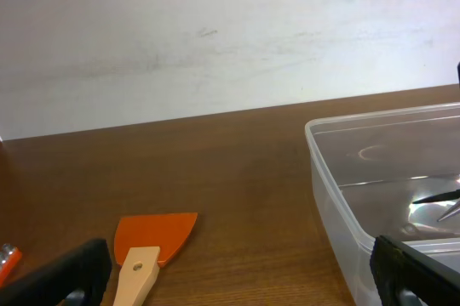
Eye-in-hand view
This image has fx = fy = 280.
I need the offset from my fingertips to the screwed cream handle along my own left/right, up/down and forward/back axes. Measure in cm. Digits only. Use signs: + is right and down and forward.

(-10.3, 15.4, 12.8)

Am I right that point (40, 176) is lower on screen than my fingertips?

no

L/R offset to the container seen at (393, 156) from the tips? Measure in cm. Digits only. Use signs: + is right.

18.9

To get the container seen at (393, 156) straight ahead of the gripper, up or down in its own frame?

down

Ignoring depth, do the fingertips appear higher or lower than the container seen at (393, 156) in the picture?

lower

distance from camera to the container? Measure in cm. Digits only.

34.4

